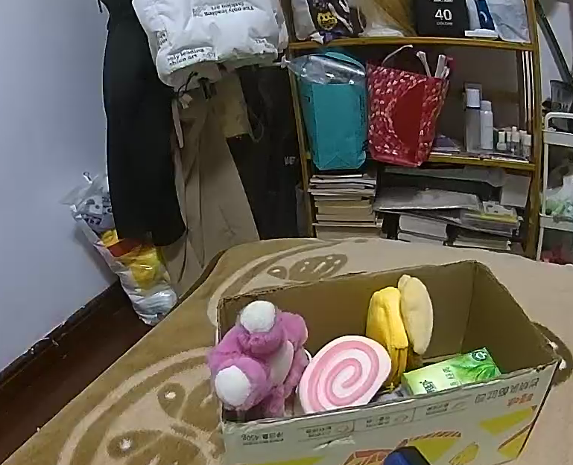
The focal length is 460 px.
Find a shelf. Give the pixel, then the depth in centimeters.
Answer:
(482,162), 114.2 centimeters

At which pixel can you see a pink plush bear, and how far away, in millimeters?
[258, 358], 255 millimeters

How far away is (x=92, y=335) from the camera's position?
1.277 metres

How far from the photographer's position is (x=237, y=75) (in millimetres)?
1240

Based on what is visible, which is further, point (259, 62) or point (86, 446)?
point (259, 62)

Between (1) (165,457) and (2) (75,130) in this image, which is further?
(2) (75,130)

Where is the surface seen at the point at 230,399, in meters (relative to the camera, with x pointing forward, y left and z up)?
(0.229, 0.028, -0.088)

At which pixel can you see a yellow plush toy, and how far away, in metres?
[399,321], 0.323 metres

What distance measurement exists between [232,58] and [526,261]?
0.681 meters

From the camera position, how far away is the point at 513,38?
3.305 feet

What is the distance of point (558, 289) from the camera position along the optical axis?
549mm

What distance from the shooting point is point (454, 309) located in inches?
16.15

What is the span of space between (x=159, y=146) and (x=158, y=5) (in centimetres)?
37.7

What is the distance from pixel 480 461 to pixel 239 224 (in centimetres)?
105.7

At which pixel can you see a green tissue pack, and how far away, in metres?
[451,371], 0.306 metres

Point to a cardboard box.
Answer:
(373, 460)

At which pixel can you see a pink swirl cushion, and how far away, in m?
[345, 382], 0.306 m

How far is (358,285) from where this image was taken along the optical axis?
382 millimetres

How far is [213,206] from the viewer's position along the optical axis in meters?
1.278

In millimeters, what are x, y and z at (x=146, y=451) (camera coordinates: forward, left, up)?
(355, 119, -190)

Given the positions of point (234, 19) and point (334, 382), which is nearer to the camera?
point (334, 382)

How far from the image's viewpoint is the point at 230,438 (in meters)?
0.248

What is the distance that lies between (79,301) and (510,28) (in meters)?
1.439
